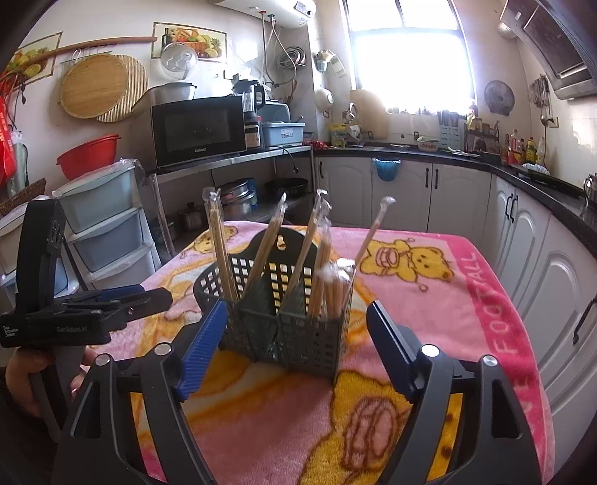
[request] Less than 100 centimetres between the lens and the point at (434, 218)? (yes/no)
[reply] no
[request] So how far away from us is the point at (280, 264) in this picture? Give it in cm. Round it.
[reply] 28 centimetres
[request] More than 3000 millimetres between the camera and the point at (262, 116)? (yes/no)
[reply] no
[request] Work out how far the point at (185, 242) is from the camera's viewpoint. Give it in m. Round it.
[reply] 1.00 metres
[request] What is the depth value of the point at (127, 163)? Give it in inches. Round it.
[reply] 23 inches
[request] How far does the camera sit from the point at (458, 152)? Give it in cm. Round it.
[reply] 124 centimetres
